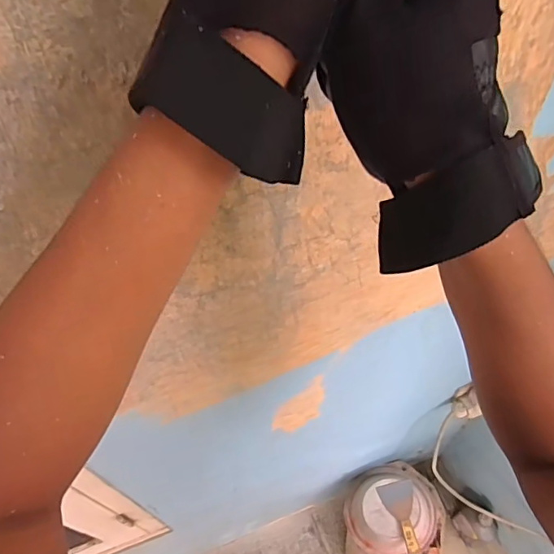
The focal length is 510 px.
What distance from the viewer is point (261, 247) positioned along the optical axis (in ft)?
1.561

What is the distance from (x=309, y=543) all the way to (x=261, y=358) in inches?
44.94

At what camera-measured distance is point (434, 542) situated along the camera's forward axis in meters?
1.356

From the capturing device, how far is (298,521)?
5.028 ft

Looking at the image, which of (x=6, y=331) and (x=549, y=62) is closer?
(x=6, y=331)

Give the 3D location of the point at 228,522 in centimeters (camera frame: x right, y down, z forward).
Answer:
(-13.2, 67.0, 128.0)

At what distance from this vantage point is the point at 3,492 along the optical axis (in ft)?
0.816

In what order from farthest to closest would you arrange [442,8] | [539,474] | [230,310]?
[230,310] > [539,474] > [442,8]

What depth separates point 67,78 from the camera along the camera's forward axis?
0.307 metres

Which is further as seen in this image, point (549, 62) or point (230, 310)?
point (230, 310)

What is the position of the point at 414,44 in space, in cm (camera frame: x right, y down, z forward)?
(5.2, -8.5, 20.6)

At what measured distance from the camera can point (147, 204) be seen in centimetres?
22.6

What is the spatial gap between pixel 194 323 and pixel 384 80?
362 millimetres

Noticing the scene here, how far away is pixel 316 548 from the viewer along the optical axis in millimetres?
1484

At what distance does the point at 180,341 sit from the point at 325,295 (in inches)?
6.80

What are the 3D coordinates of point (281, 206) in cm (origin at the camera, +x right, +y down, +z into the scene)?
(0.4, -5.5, 44.6)

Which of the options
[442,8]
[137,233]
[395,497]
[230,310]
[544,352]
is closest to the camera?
[442,8]

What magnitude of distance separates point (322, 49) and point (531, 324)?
0.592 feet

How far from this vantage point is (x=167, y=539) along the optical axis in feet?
3.964

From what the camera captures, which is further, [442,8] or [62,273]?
[62,273]

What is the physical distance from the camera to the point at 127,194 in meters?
0.223

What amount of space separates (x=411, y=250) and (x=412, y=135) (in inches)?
2.04

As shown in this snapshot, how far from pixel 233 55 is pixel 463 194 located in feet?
0.351
